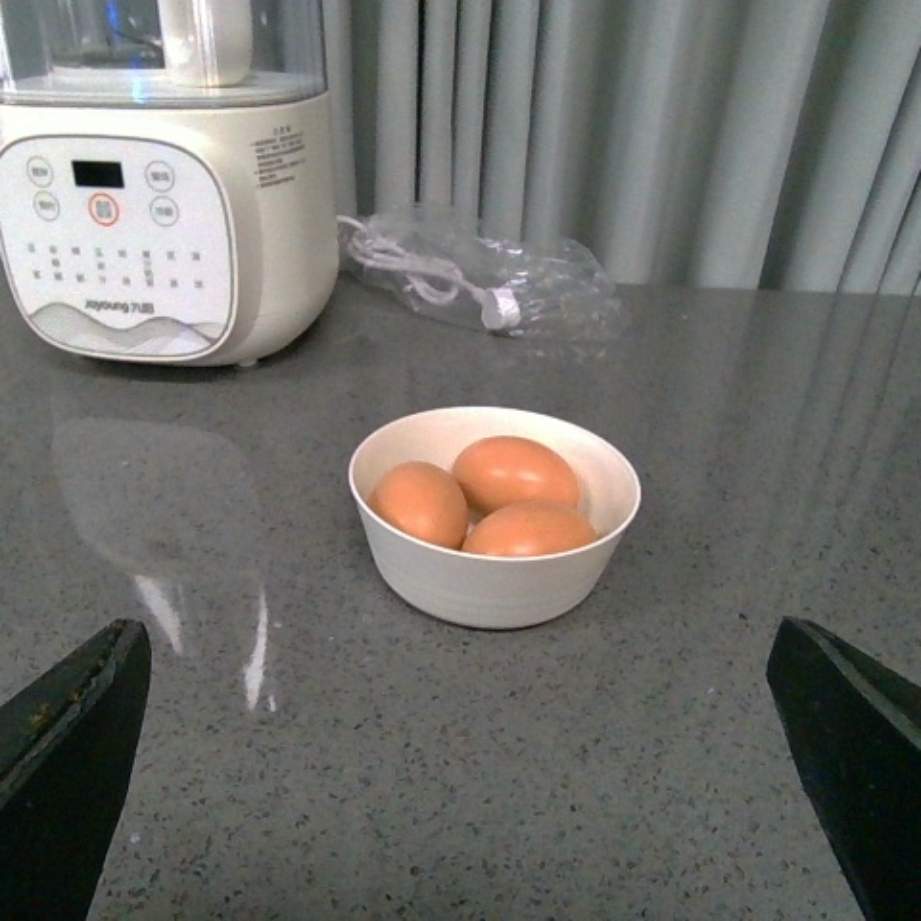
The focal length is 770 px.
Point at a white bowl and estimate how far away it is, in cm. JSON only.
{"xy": [494, 593], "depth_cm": 28.0}
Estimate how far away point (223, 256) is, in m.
0.44
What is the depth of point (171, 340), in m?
0.47
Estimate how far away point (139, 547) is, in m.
0.35
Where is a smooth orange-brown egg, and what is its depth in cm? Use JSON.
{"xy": [499, 471], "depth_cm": 33.4}
